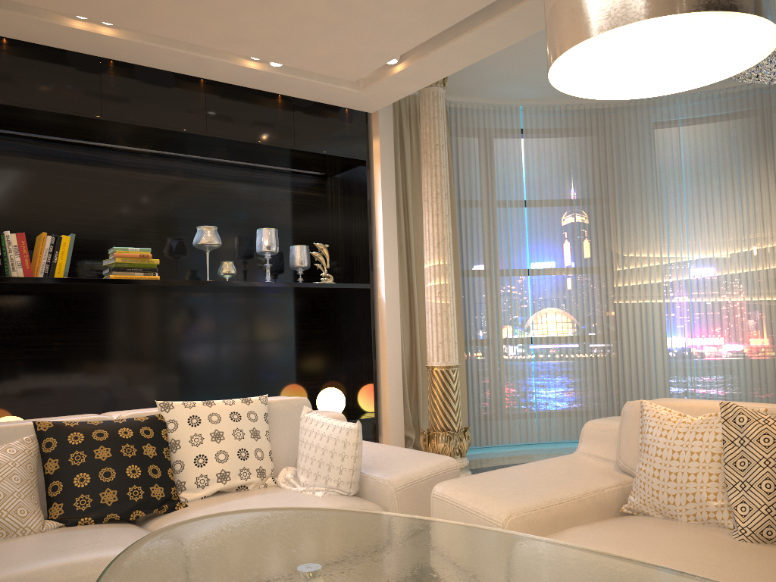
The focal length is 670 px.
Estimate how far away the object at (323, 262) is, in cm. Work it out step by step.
Opposite edges: (318, 242), (324, 283)
Physical size ≈ 29.0 cm
Apparent size = √((324 − 318)² + (283 − 242)²) = 41 px
Depth = focal length × physical size ÷ apparent size = 670 × 29.0 ÷ 41 = 473.9 cm
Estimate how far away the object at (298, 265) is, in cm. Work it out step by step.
Opposite edges: (300, 244), (300, 282)
Physical size ≈ 27.9 cm
Apparent size = 282 − 244 = 38 px
Depth = focal length × physical size ÷ apparent size = 670 × 27.9 ÷ 38 = 491.9 cm
